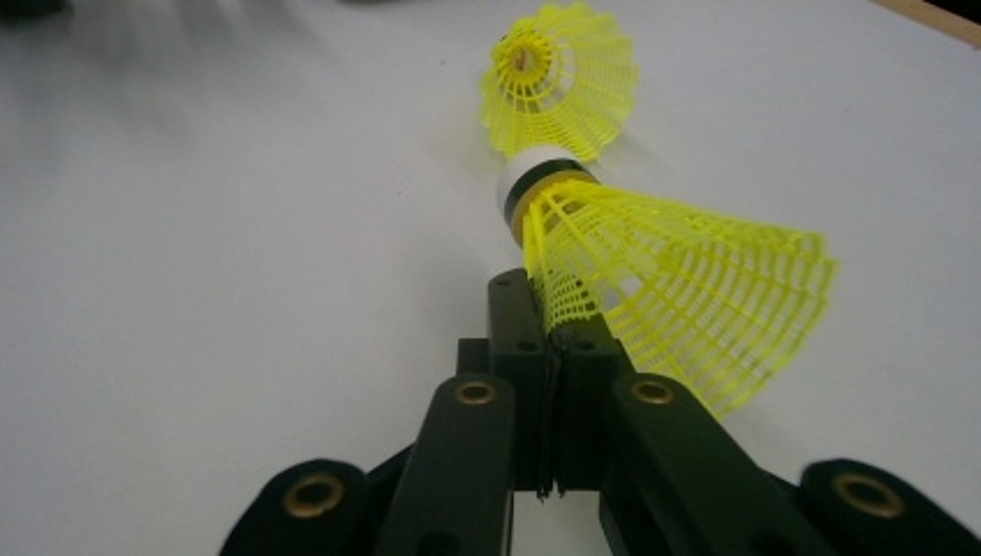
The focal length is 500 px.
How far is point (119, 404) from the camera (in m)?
0.144
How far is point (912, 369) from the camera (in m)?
0.164
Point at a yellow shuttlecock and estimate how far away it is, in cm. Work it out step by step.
Position in the image: (561, 77)
Opposite edges: (485, 75), (635, 84)
Apparent span = sqrt((635 - 485)^2 + (84 - 75)^2) = 150 px
Physical span ≈ 6.7 cm
Distance from the camera = focal length * physical span / apparent span = 500 * 6.7 / 150 = 22.3 cm
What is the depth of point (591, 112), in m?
0.219
